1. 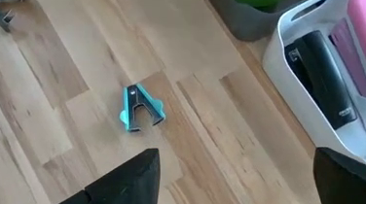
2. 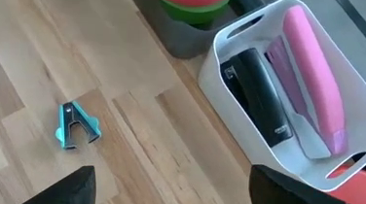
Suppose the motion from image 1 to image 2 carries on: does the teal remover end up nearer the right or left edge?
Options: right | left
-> left
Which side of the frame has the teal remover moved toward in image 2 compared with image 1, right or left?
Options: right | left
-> left
